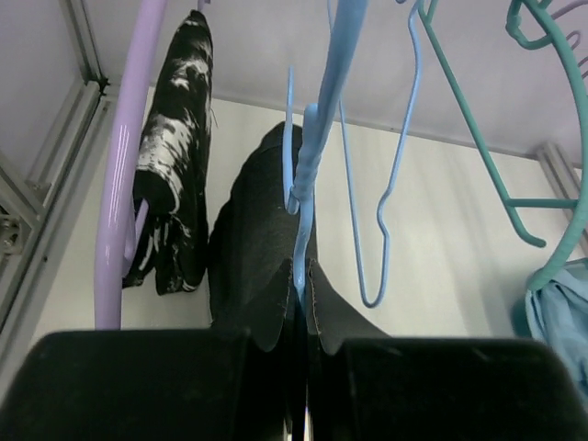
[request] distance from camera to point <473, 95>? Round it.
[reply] 75 centimetres
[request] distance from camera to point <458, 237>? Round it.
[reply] 68 centimetres
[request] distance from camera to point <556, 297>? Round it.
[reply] 50 centimetres
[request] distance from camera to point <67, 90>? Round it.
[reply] 62 centimetres
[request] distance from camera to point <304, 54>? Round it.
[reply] 67 centimetres
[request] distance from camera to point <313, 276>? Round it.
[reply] 12 centimetres
